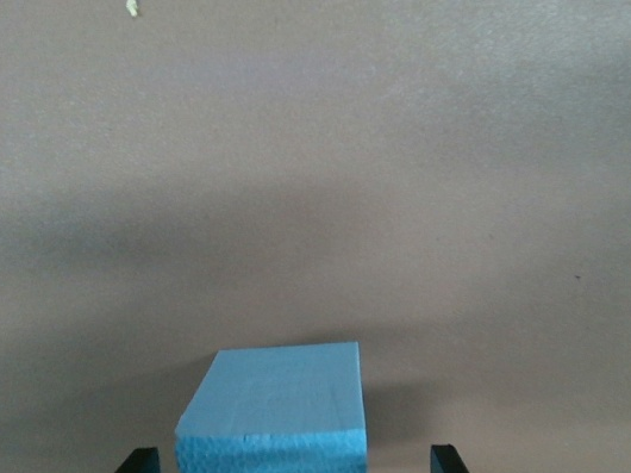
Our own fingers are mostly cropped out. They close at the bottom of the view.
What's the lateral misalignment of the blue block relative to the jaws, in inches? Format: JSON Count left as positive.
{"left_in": 0.2}
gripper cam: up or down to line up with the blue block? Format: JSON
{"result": "up"}
